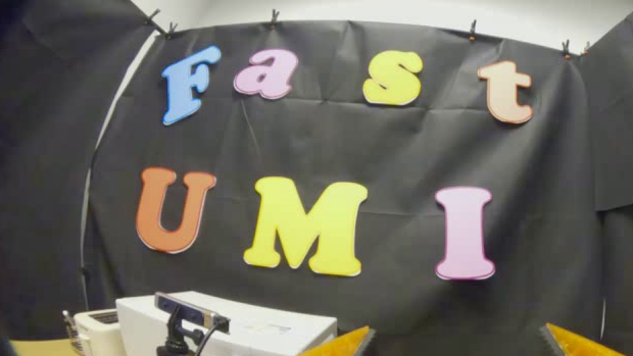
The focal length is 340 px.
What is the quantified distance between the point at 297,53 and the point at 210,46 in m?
0.370

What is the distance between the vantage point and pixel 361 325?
2.624 feet

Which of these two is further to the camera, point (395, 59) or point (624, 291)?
point (395, 59)

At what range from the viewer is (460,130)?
892 mm

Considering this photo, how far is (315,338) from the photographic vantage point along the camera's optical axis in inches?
21.97

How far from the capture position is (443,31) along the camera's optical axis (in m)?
1.037

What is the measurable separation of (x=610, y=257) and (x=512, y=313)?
34.8cm

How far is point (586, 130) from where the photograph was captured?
0.762 meters

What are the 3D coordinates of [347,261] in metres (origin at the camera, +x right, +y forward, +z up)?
(0.077, 0.871, -0.259)

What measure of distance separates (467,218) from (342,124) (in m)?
0.489

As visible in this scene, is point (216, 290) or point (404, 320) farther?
point (216, 290)

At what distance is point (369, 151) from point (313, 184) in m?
0.194

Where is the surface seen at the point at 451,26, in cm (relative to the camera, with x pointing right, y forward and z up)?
(45.0, 104.8, 67.6)

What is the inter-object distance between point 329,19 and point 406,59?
1.211ft

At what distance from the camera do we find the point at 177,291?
3.132ft

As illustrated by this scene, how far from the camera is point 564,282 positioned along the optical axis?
25.90 inches

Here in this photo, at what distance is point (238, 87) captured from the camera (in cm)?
108.4

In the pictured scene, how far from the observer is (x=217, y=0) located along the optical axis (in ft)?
5.768

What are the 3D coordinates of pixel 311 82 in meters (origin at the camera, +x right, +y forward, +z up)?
(-0.036, 1.065, 0.360)

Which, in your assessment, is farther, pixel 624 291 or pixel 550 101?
pixel 550 101

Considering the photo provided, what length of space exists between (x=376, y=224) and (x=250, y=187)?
1.328 ft
